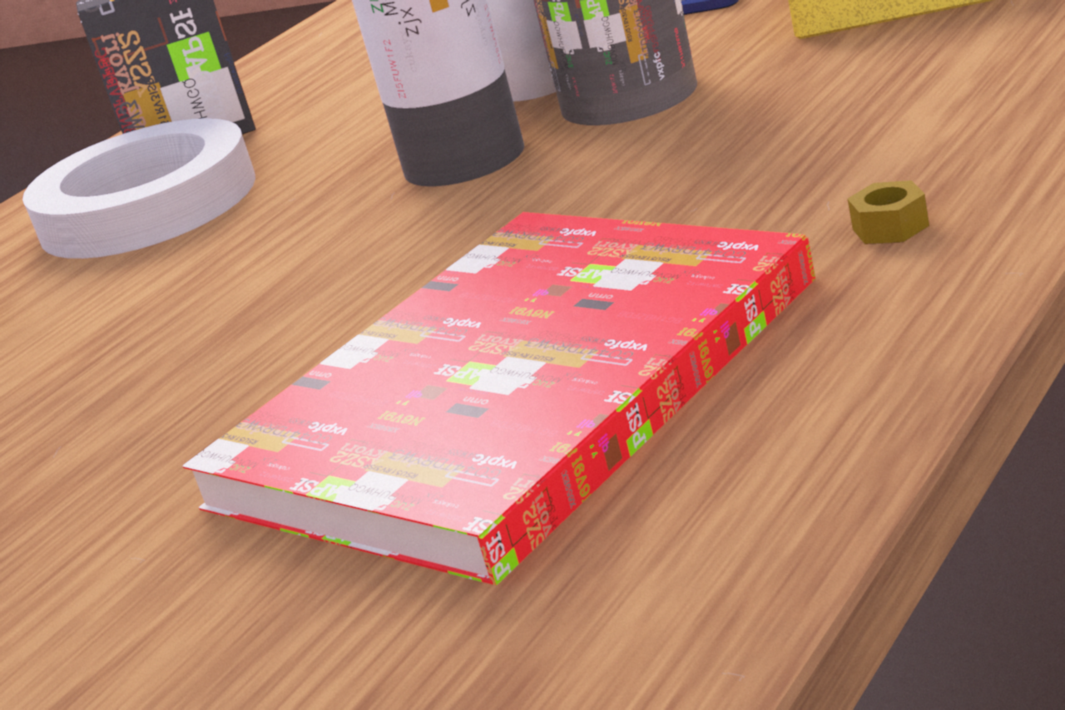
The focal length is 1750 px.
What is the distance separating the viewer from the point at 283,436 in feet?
1.952

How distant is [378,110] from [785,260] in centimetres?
37.4

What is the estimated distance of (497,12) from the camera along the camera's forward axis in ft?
2.858

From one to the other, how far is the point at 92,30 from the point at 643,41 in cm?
30.0

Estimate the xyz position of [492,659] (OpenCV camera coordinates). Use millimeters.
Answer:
(-11, 85, 487)

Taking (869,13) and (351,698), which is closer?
(351,698)

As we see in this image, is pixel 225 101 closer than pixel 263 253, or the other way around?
pixel 263 253

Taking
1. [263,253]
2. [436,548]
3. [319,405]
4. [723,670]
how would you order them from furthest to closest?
[263,253] > [319,405] > [436,548] > [723,670]

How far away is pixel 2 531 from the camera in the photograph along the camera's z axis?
2.042 feet

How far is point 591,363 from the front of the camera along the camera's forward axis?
1.930ft

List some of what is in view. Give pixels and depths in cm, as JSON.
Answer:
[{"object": "book", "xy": [502, 389], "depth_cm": 58.7}, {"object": "box", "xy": [164, 61], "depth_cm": 93.4}]

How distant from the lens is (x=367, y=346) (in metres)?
0.642

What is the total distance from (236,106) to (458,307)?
0.350 m

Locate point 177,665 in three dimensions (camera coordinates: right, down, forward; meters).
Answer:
(-0.106, 0.093, 0.522)

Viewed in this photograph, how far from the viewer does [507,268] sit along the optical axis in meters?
0.673

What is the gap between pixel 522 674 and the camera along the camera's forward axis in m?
0.478

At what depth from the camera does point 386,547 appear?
1.796ft

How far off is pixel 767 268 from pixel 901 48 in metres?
0.260
